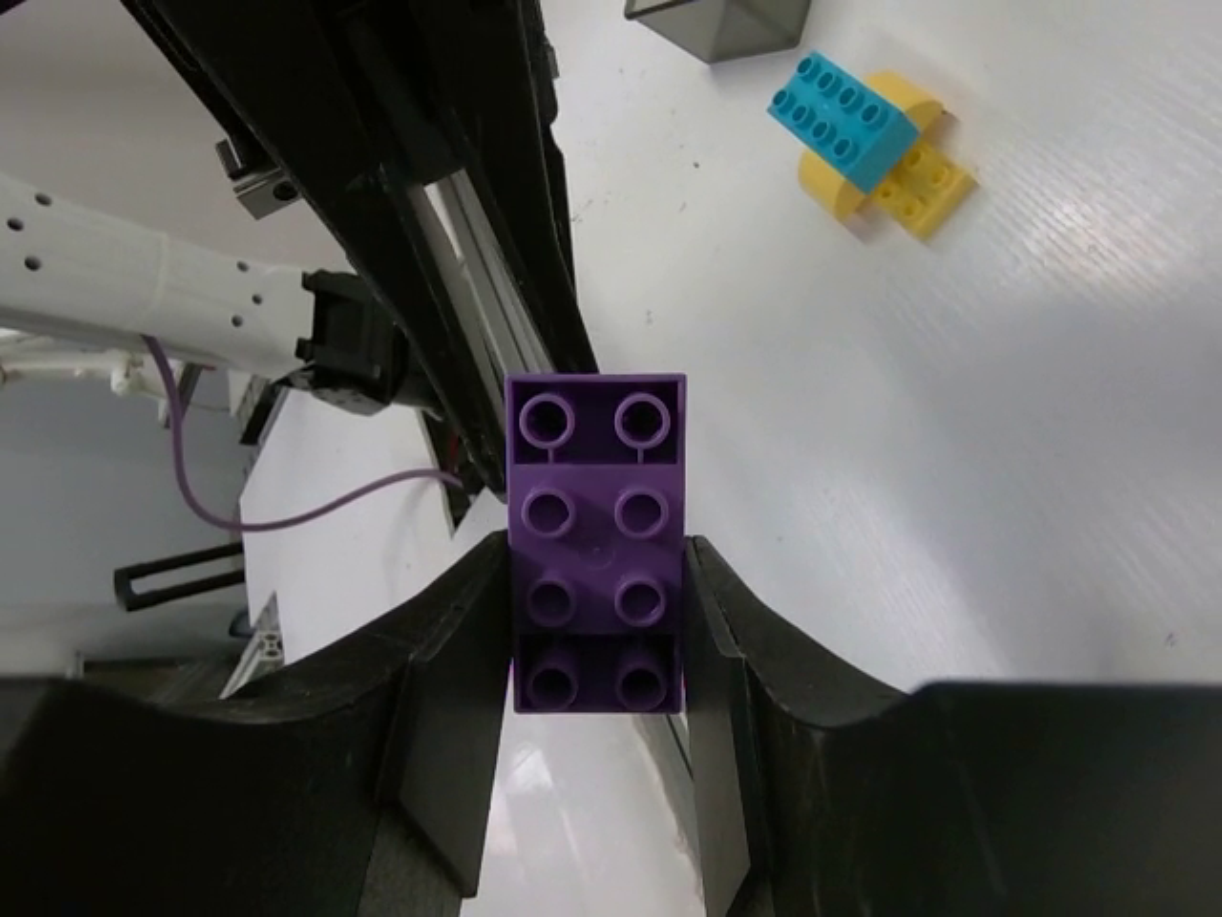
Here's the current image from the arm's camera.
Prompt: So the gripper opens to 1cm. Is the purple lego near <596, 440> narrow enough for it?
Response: No.

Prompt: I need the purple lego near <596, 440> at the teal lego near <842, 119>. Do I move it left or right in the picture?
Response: right

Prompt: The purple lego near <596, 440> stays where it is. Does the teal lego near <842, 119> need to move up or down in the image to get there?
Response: down

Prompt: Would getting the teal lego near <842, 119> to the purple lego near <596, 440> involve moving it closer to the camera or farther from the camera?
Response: closer

